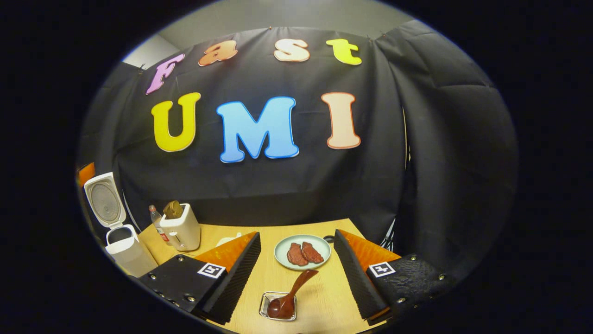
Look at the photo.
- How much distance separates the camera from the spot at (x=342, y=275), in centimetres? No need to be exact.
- 33 centimetres.
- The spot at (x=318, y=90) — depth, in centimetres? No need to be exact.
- 58 centimetres.
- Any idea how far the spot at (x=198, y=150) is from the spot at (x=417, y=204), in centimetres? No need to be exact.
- Straight line: 106 centimetres.
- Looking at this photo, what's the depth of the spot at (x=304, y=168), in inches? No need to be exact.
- About 25 inches.
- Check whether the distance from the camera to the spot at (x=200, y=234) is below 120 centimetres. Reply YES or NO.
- YES.
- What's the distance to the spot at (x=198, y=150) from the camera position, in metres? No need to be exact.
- Roughly 0.56 metres.
